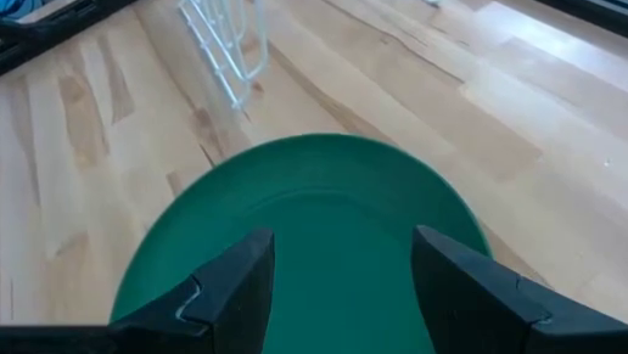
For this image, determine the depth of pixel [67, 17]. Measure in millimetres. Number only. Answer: 632
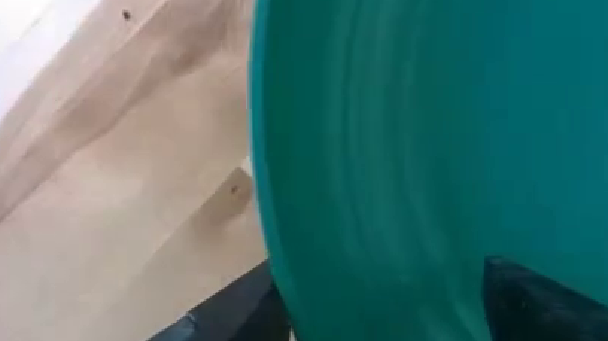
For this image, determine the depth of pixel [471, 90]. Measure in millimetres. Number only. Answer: 117
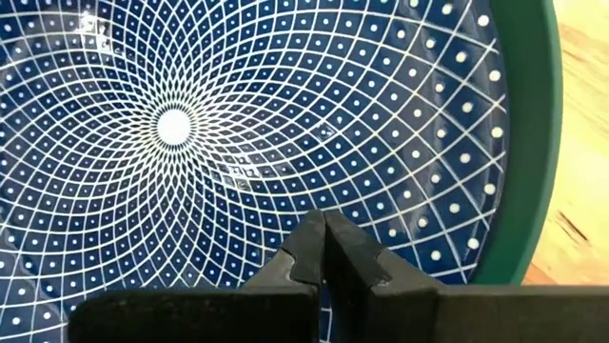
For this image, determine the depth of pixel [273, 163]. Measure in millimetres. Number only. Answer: 135
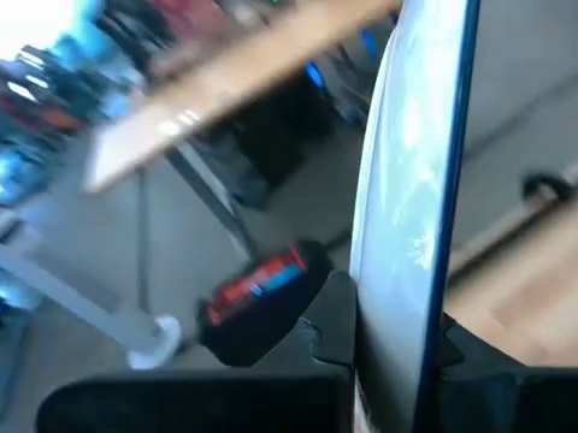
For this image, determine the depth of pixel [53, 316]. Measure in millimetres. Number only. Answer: 2575
